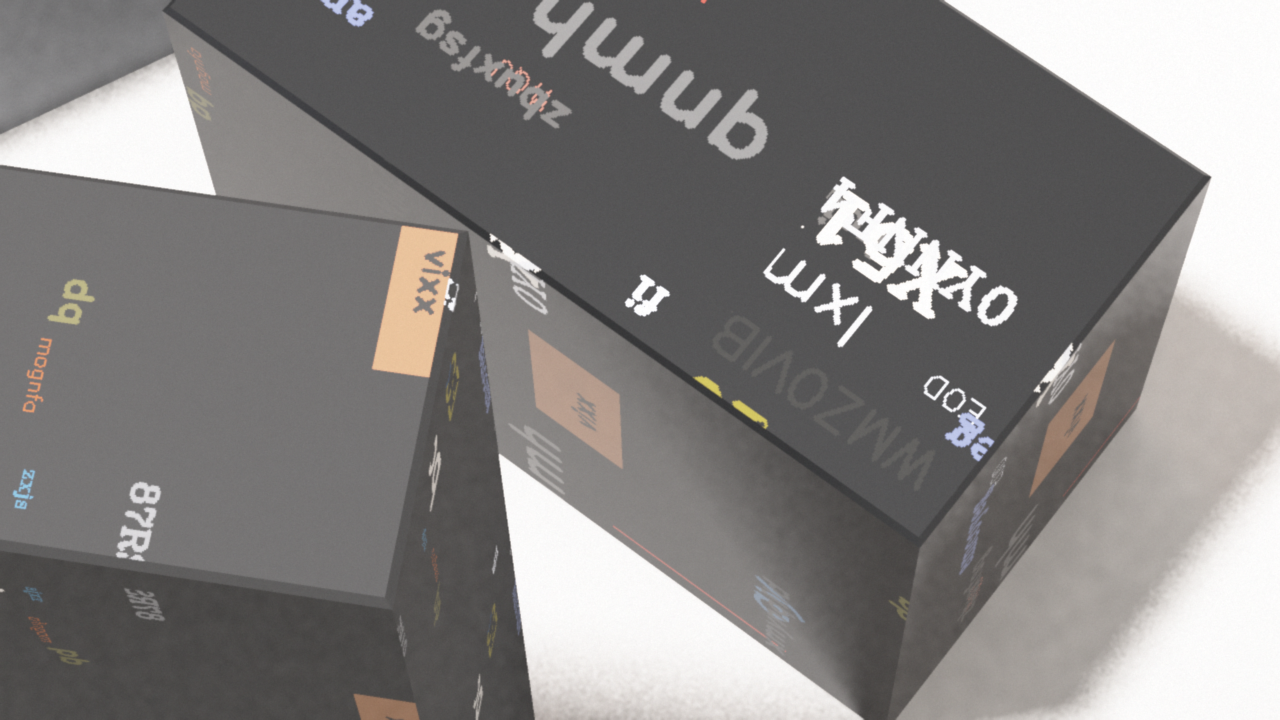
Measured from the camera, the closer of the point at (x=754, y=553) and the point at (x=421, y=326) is the point at (x=421, y=326).
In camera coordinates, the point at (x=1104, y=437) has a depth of 49 cm.
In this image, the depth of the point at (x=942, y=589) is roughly 44 cm.
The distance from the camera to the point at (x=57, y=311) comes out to 32 cm.
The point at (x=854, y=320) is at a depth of 42 cm.
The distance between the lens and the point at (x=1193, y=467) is 50 cm.
